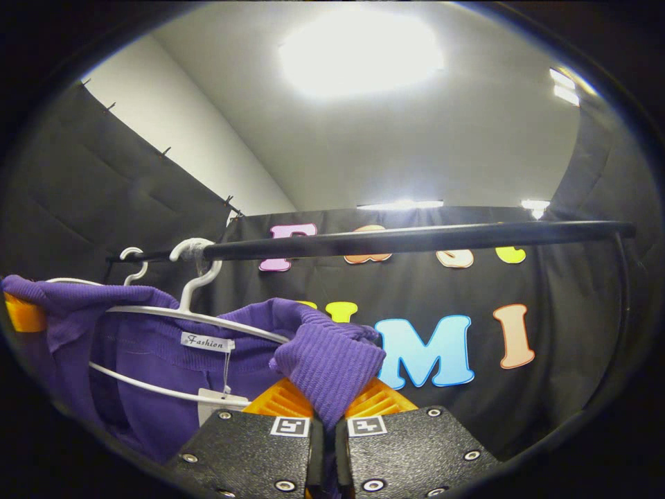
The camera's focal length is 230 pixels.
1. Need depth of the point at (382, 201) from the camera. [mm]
approximately 2769 millimeters
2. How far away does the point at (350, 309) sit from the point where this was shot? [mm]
approximately 806 millimeters
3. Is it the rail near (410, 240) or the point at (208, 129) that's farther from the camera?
the point at (208, 129)
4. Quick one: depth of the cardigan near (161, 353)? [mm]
approximately 154 millimeters
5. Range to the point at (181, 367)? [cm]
approximately 15.9 centimeters
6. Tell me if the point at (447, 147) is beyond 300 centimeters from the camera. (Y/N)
N
